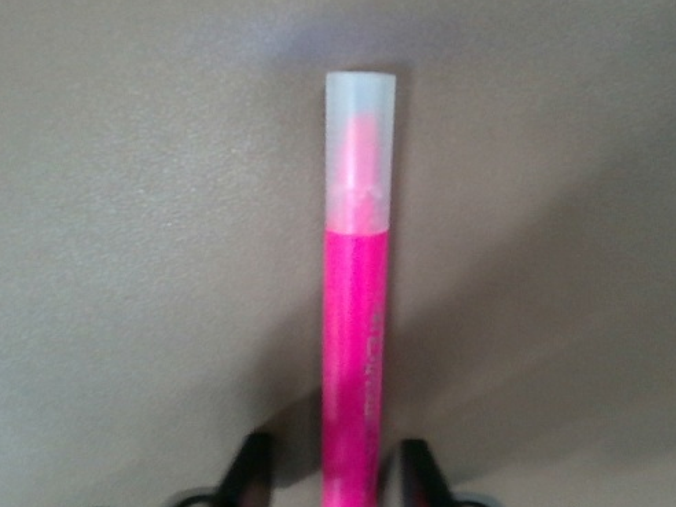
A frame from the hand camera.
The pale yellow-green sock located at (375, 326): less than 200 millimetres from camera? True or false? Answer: not in the image
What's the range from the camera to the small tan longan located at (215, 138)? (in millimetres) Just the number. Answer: not found
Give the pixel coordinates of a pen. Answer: (353, 355)
